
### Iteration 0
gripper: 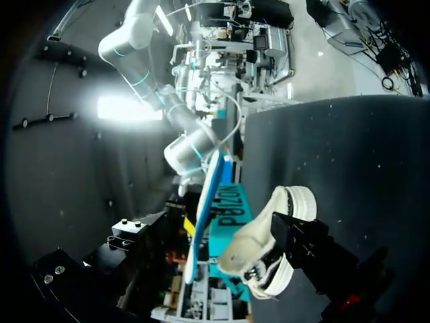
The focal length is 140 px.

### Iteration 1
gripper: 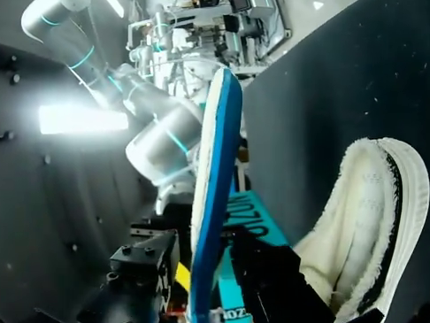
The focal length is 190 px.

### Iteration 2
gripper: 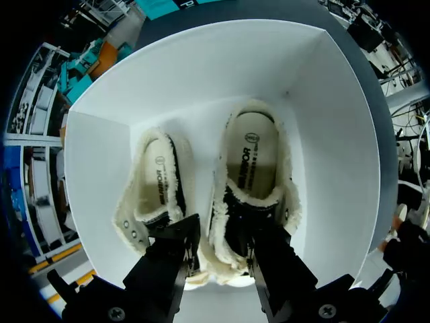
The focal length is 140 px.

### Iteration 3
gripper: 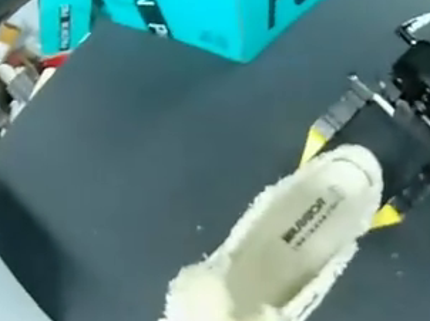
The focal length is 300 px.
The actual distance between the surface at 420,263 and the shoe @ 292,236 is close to 6 inches.
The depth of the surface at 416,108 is 9 inches.
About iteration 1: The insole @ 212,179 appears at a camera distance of 3 inches.
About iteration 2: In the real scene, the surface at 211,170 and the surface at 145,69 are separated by 6 inches, point to point.
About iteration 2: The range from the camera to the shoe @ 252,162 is 7 inches.
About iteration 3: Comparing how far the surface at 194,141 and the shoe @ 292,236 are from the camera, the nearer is the shoe @ 292,236.
